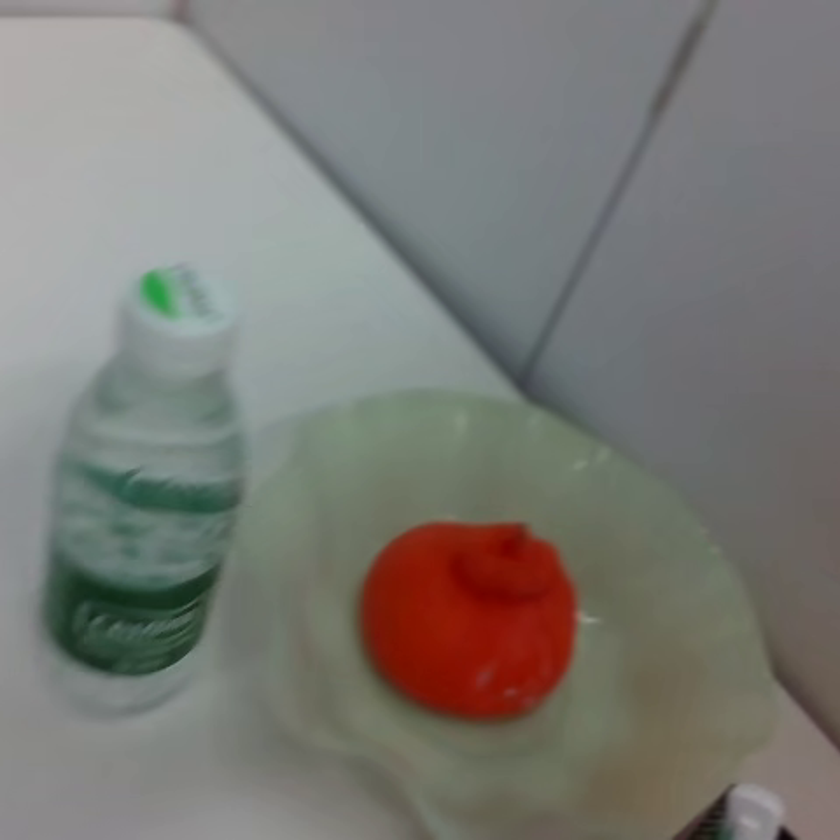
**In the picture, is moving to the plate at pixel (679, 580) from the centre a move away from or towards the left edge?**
Away from.

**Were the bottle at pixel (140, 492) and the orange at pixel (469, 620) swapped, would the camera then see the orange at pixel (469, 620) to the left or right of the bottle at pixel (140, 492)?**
Left.

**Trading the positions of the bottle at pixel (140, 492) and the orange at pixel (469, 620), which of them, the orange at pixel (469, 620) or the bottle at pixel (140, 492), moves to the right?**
The bottle.

